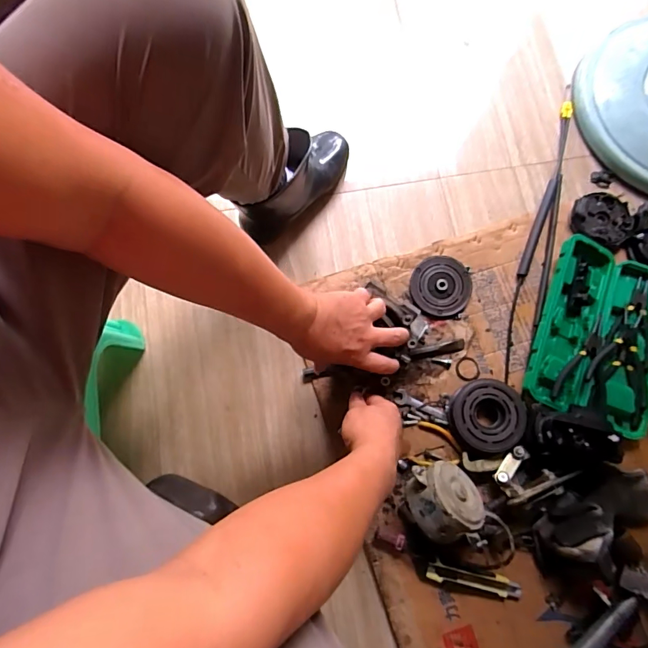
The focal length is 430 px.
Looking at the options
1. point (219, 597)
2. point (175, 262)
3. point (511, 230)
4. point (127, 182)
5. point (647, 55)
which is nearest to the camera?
point (219, 597)

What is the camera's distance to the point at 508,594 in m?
0.634

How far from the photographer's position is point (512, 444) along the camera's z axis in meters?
0.660

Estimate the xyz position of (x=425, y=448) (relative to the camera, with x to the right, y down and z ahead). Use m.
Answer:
(0.164, 0.201, 0.693)

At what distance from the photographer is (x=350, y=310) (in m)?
0.495

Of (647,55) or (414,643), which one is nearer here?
(414,643)

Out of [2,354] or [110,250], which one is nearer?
[110,250]

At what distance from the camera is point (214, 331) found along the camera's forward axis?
28.97 inches

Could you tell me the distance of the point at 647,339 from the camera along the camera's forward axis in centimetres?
73.0

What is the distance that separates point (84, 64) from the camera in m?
0.283

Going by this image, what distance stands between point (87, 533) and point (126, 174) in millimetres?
268

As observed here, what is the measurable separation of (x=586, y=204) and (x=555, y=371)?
0.319 m

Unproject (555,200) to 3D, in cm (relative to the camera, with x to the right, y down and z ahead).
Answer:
(41.0, -21.8, 77.7)

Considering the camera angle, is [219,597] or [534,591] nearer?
[219,597]

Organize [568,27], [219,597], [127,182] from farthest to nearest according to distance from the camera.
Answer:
[568,27] > [127,182] > [219,597]

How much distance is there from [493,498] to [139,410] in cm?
57.7

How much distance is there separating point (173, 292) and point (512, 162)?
738mm

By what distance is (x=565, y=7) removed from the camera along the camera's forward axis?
133.9 centimetres

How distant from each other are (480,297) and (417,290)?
0.109m

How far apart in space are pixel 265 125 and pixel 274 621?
427mm

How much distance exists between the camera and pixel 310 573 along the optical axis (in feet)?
0.911

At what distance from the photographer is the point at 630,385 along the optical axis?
2.333ft

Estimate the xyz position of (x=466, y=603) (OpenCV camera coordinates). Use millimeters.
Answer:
(213, 420, 638)
